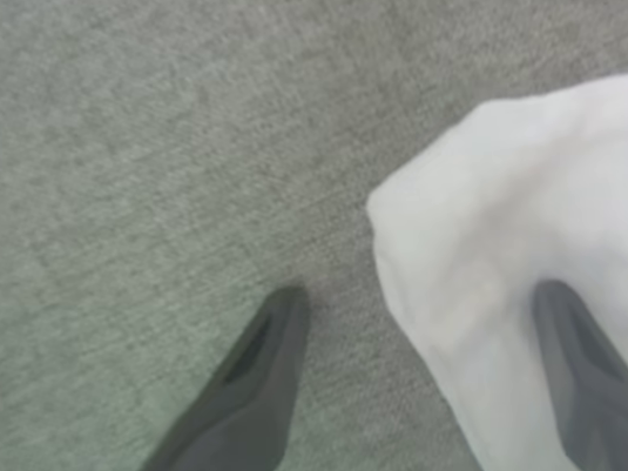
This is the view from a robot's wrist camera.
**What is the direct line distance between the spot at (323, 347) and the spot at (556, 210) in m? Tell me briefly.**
Roughly 0.047 m in a straight line.

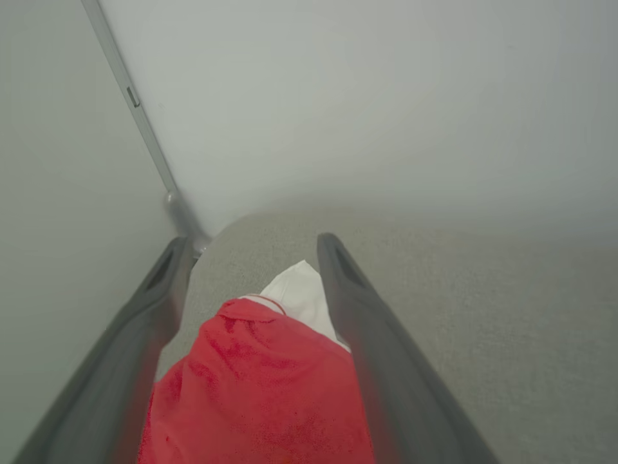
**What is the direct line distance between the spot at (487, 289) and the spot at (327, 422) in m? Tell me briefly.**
Roughly 0.216 m in a straight line.

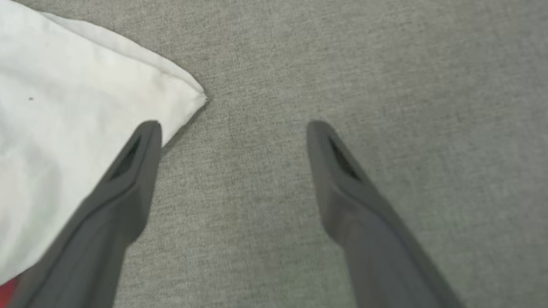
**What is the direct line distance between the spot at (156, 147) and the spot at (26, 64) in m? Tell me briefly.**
Roughly 0.130 m in a straight line.

